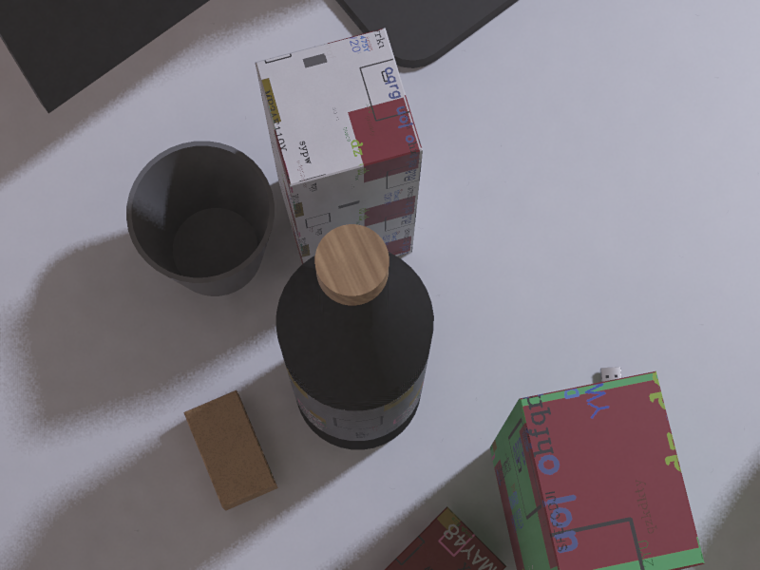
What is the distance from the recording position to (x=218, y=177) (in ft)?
2.856

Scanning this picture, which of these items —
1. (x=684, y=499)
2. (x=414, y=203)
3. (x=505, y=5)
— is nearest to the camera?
(x=684, y=499)

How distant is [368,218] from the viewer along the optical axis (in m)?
0.810

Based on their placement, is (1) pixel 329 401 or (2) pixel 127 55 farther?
(2) pixel 127 55

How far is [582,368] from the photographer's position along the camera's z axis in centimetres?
89.2

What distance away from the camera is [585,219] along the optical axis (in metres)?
0.914

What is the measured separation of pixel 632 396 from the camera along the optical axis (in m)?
0.705

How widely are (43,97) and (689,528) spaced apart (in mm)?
411

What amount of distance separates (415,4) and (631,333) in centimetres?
24.9

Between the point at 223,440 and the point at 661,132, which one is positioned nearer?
the point at 223,440

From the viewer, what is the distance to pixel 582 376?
891 millimetres

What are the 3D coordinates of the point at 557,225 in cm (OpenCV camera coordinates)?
(11.0, -3.7, 91.3)

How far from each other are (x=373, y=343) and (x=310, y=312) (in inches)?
1.26

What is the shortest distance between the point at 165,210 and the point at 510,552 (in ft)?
0.941

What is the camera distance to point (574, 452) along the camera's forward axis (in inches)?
27.51

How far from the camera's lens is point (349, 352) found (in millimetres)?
668

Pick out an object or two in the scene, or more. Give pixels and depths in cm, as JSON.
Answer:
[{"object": "cup", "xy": [201, 216], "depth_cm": 90.9}]

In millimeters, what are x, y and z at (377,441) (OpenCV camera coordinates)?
(-1, 91, 856)
